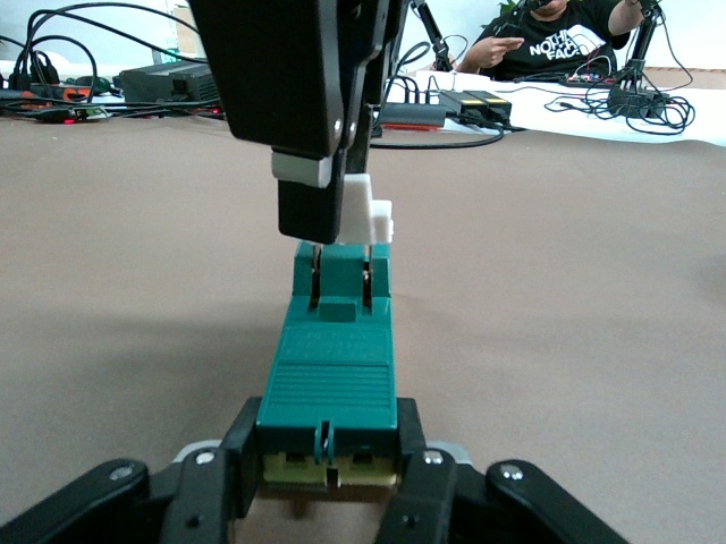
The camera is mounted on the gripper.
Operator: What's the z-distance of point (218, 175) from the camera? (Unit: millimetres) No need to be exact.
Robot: 418 mm from the camera.
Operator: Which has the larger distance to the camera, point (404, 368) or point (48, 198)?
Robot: Point (48, 198), it's more distant.
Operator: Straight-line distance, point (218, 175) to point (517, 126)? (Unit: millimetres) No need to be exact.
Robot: It comes to 430 mm.
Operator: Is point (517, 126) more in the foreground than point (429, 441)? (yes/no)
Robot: No
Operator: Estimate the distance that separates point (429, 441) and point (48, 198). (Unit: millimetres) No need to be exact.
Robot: Roughly 368 mm.
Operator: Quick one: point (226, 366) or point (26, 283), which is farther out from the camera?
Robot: It's point (26, 283).
